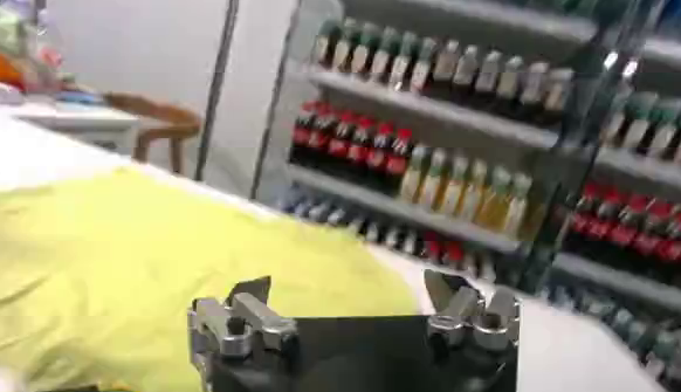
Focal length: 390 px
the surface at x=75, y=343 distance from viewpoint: 9 inches.
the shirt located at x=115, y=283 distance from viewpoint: 12 inches.
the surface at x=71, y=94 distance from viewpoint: 38 inches.
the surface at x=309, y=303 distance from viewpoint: 13 inches.
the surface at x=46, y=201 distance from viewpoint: 15 inches.
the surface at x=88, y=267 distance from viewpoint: 12 inches.
